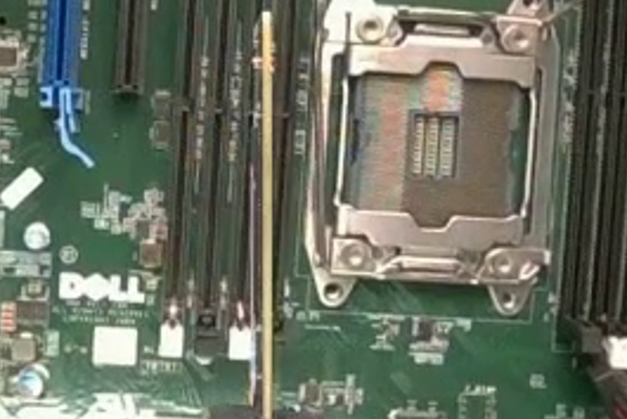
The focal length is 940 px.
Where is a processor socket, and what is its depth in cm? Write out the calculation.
Location: (434, 152)
Opposite edges: (425, 281), (440, 11)
Size in the image = √((440 - 425)² + (281 - 11)²) = 270 px
Physical size ≈ 8.3 cm
Distance = focal length × physical size / size in the image = 940 × 8.3 / 270 = 28.9 cm
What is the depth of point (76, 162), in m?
0.29
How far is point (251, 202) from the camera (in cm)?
28.7
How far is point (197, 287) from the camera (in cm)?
28.7
